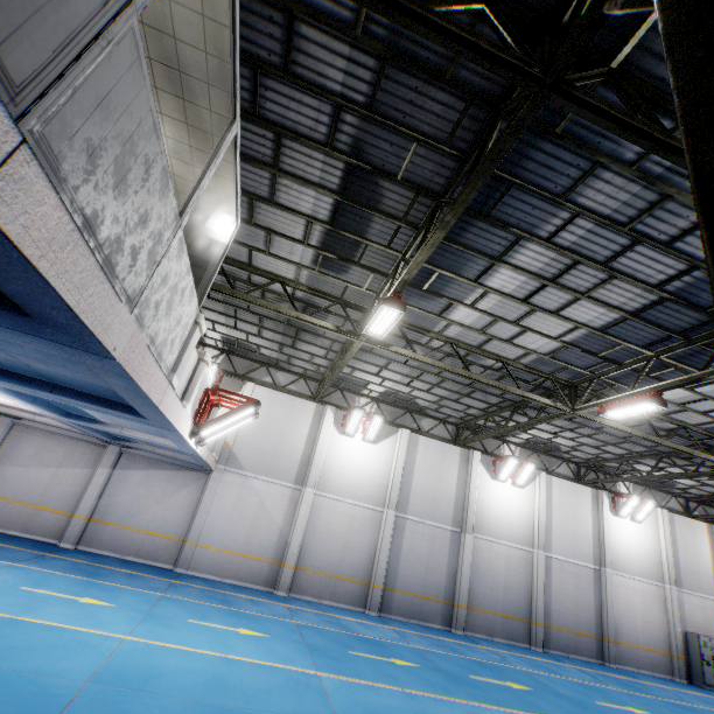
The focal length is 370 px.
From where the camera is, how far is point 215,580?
1432cm

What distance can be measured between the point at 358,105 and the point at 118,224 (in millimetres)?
4994

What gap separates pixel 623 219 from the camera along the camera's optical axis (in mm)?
7051

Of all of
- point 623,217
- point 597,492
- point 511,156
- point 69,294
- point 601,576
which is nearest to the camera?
point 69,294

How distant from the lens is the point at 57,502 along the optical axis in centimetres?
1400

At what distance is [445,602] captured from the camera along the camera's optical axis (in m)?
16.4

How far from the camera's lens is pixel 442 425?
768 inches

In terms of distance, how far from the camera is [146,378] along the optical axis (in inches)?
173

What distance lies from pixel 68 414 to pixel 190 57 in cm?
925

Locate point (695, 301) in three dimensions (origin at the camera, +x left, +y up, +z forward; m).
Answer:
(-7.60, 1.23, 8.44)

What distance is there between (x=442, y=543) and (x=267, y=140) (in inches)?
680

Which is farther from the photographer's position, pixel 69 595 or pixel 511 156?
pixel 69 595

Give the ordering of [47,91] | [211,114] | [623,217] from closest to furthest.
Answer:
[47,91]
[211,114]
[623,217]

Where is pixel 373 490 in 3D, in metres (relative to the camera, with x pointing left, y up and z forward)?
(-0.79, -6.23, 17.26)

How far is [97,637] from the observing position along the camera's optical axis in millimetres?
6983

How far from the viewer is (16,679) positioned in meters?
5.10

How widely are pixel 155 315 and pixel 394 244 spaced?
616cm

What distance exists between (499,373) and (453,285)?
5159 mm

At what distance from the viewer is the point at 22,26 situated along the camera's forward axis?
1.65 metres

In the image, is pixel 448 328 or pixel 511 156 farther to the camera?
pixel 448 328

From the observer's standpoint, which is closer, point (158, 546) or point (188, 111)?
point (188, 111)

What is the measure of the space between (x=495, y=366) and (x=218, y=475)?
39.2 ft

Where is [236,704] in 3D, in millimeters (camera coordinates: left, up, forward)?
(1937, -5578, 5904)
